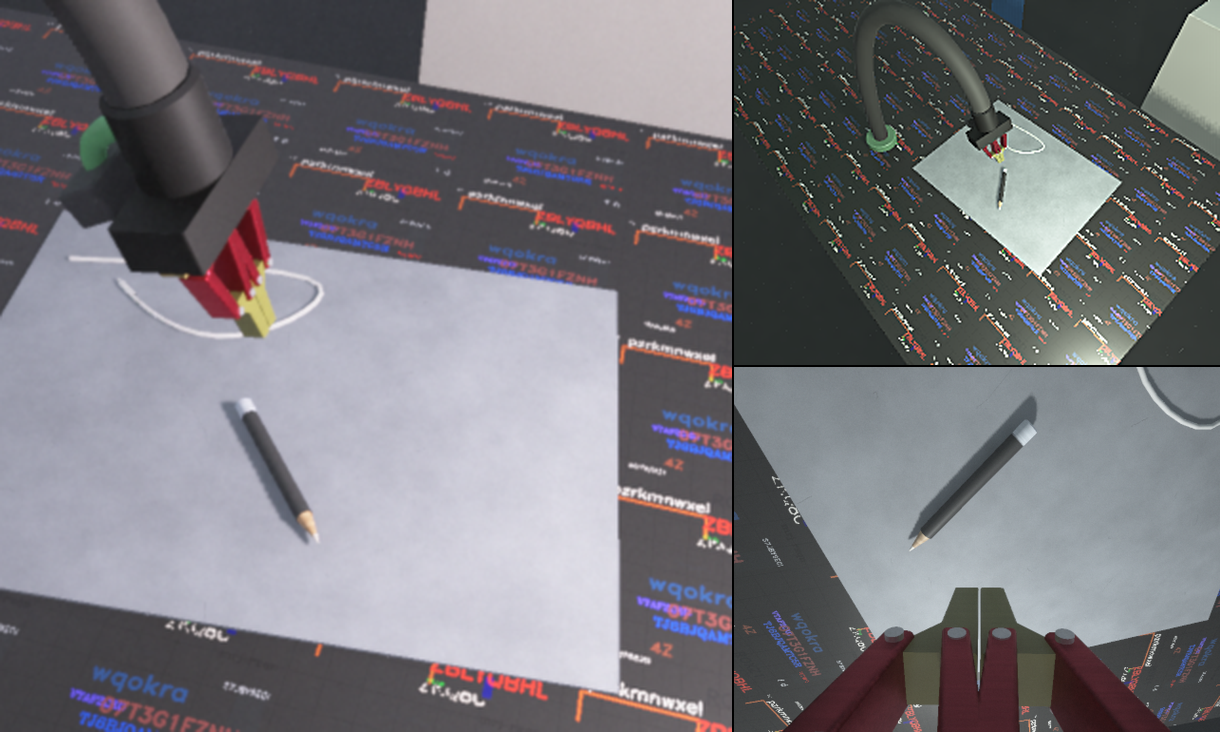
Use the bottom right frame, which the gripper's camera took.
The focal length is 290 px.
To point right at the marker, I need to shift 3 mm left and 37 mm up.
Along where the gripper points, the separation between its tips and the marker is 118 mm.
